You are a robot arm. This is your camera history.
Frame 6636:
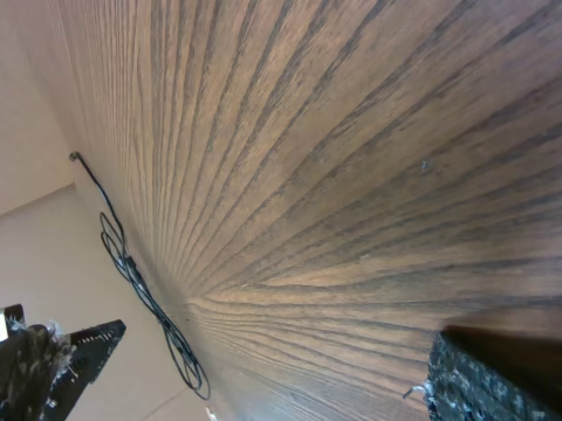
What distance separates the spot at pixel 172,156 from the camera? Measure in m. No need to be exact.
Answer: Approx. 0.19 meters.
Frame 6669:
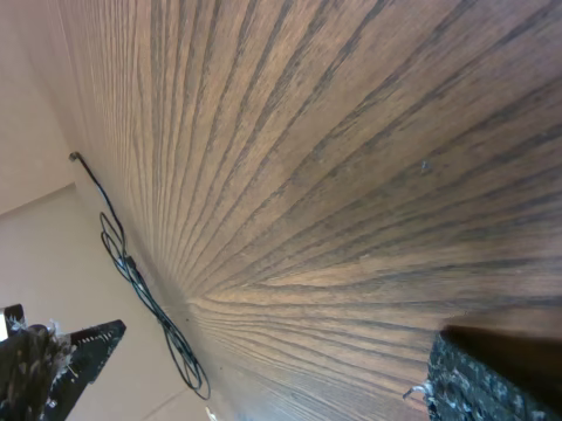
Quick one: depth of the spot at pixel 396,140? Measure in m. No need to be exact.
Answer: Approx. 0.08 meters.
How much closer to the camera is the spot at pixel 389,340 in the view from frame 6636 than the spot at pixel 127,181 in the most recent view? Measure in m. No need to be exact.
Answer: 0.20 meters.
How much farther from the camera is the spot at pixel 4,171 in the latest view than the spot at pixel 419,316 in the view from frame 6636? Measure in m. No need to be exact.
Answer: 0.56 meters.
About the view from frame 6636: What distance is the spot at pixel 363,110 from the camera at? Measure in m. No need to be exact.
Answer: Approx. 0.08 meters.
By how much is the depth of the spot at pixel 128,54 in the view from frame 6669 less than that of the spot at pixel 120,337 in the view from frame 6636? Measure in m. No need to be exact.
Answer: 0.28 meters.
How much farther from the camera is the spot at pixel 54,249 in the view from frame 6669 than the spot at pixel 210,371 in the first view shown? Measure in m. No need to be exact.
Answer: 0.46 meters.
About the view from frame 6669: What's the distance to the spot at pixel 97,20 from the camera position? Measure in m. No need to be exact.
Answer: Approx. 0.18 meters.
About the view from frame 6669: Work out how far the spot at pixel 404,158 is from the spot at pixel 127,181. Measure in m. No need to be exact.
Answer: Approx. 0.28 meters.
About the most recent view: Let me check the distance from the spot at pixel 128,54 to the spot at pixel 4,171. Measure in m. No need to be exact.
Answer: Approx. 0.66 meters.
